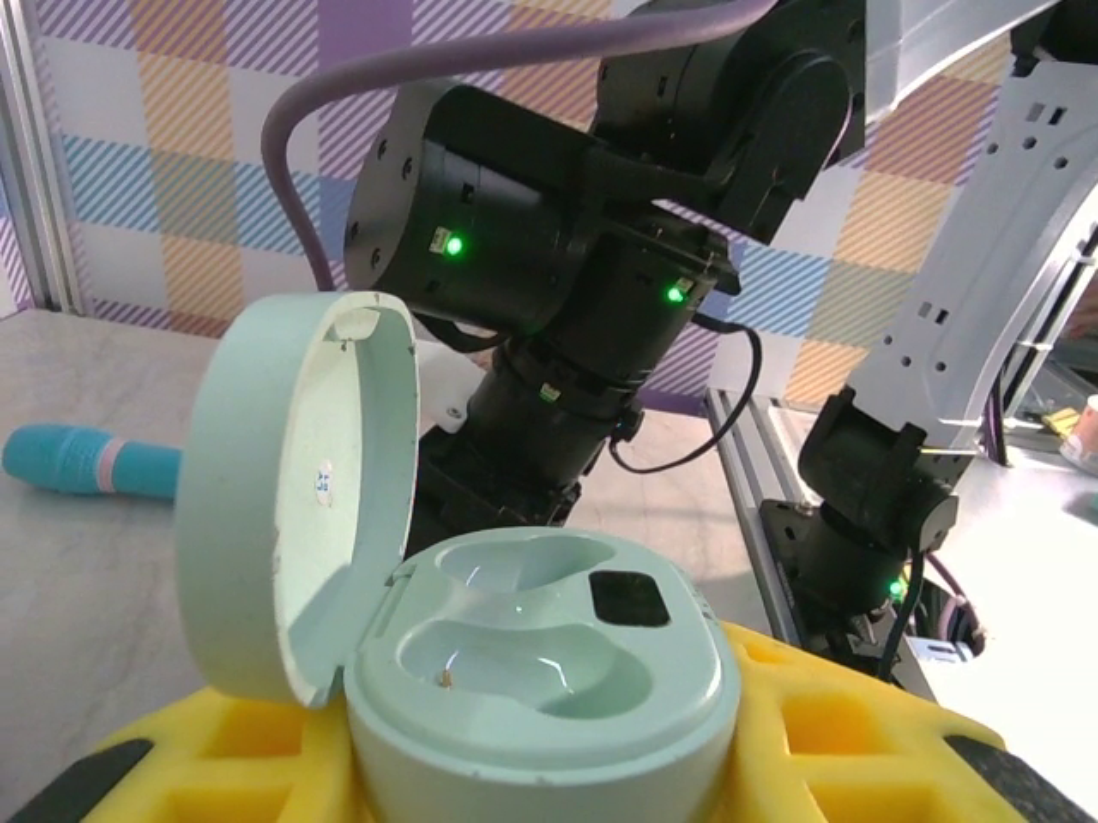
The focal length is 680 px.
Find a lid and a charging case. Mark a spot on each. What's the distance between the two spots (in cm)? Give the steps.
Lid: pixel (337, 403), depth: about 8.7 cm
Charging case: pixel (527, 672), depth: about 6.6 cm
Offset in the image plane: about 3.7 cm
Depth offset = 8.7 - 6.6 = 2.1 cm
Distance = sqrt(offset in the image plane^2 + depth offset^2) = sqrt(3.7^2 + 2.1^2) = 4.3 cm
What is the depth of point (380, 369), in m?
0.10
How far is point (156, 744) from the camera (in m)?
0.06
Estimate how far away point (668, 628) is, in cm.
7.1
